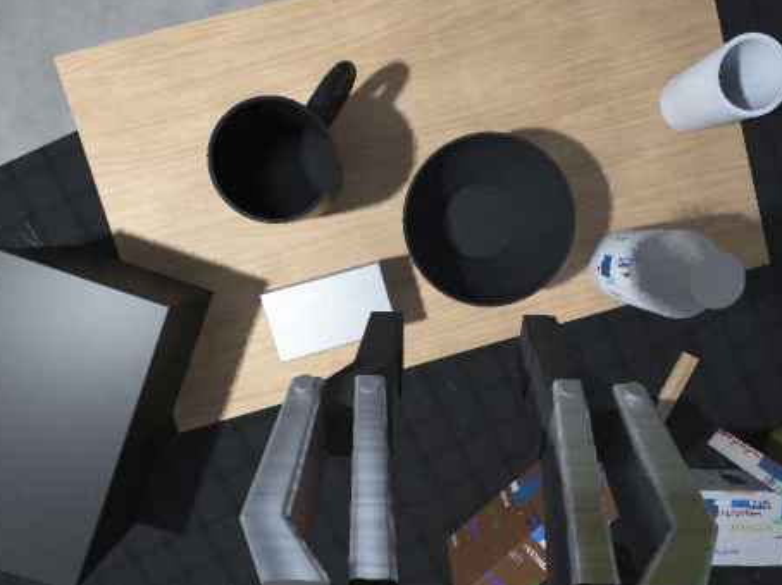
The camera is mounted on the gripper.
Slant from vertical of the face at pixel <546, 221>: 37 degrees
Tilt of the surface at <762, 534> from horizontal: 0 degrees
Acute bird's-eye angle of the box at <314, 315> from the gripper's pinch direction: 17 degrees
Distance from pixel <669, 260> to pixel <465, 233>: 13cm
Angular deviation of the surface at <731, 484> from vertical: 2 degrees
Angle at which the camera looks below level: 83 degrees
